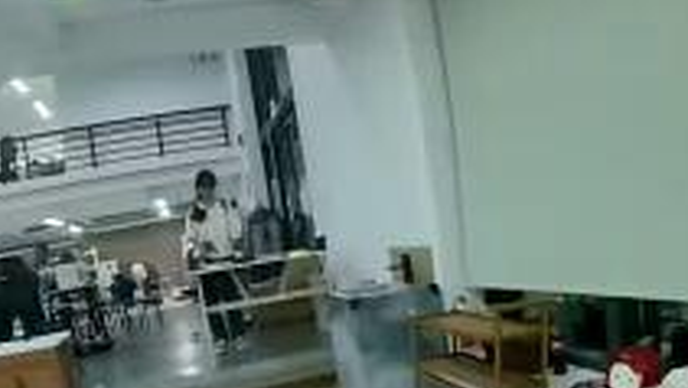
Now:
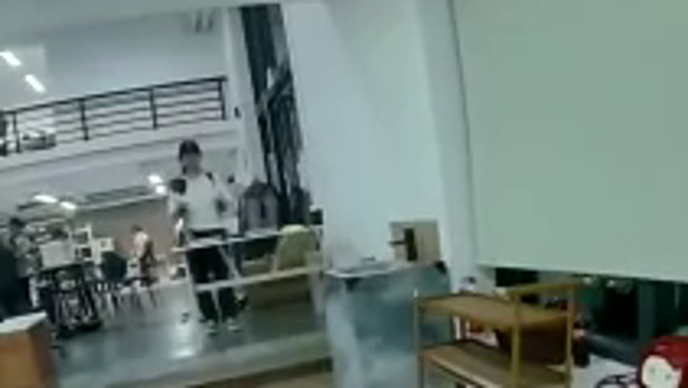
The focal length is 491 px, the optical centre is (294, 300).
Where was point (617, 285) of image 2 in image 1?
[593, 303]
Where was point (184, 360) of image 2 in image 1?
[195, 376]
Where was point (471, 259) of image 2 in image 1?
[461, 280]
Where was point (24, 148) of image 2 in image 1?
[34, 173]
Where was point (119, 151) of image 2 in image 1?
[126, 177]
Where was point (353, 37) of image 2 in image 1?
[353, 78]
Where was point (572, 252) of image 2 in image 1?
[550, 275]
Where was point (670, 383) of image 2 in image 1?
[632, 385]
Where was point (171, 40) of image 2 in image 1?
[177, 72]
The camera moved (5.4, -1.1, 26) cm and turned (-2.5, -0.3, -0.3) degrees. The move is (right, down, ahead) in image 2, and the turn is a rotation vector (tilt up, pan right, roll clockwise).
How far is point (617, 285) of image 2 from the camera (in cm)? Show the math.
Same point in image 1: (593, 303)
Lens distortion: too large to triangulate
Depth by eye ≈ 201.9 cm
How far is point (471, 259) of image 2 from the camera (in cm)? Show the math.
Same point in image 1: (461, 280)
Lens distortion: small
Without the rotation = (461, 280) rotated by (2.5, 0.3, 0.3) degrees = (464, 259)
Shift in x = 464 − 471 = -7 px, too small to triangulate
Depth by eye ≈ 227.6 cm
